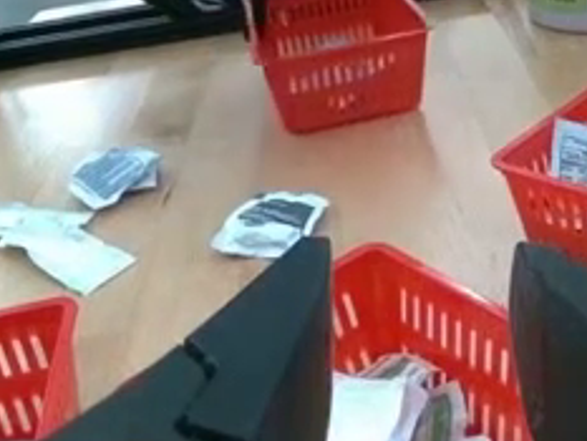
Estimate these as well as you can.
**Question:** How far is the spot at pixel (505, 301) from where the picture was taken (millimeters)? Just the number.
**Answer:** 353

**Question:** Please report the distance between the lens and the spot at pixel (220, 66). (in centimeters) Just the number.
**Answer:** 66.7

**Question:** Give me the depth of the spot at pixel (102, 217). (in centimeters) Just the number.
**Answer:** 49.0

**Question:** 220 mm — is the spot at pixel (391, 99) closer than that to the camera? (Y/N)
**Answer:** N

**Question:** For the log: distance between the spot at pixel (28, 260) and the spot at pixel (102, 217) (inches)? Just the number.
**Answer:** 1.9

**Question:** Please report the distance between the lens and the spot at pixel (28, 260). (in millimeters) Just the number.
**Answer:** 462

